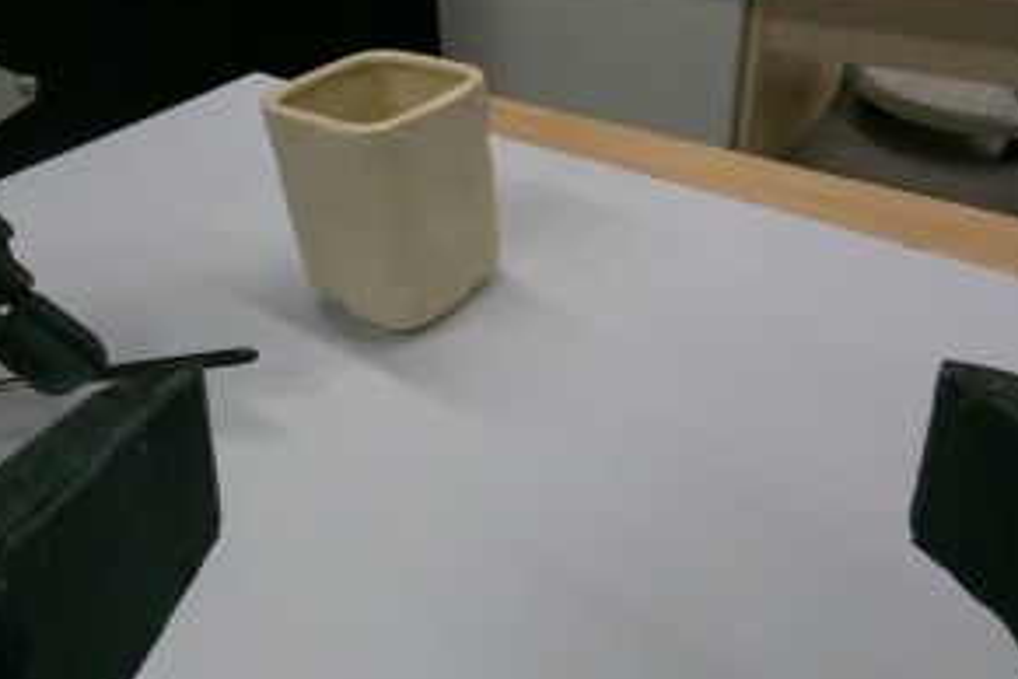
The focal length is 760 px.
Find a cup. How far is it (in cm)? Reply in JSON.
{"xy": [407, 131], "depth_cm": 30.3}
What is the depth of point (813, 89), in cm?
176.7
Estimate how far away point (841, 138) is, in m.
1.81
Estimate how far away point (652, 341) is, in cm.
35.1
